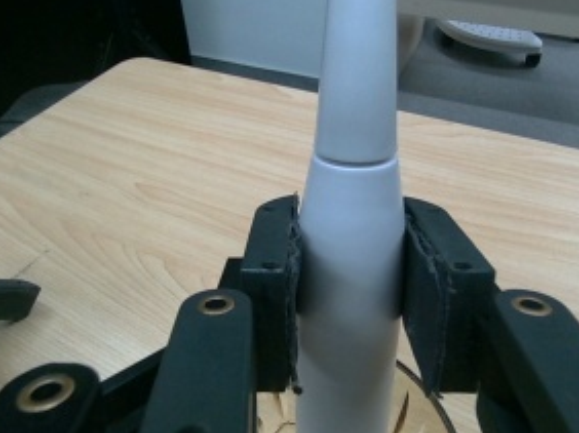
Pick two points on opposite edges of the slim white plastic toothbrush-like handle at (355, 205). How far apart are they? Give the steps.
Physical span ≈ 2.0 cm
Edge pixels: (303, 204), (401, 206)
Apparent span = sqrt((401 - 303)^2 + (206 - 204)^2) = 98 px
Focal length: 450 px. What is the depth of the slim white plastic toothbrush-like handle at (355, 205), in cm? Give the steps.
Depth = focal length * physical span / apparent span = 450 * 2.0 / 98 = 9.2 cm
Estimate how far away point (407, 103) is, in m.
1.501
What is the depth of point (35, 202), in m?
0.338
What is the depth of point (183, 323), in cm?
6.6
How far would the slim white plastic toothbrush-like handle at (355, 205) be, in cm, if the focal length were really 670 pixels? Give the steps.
Depth = focal length * physical span / apparent span = 670 * 2.0 / 98 = 13.7 cm
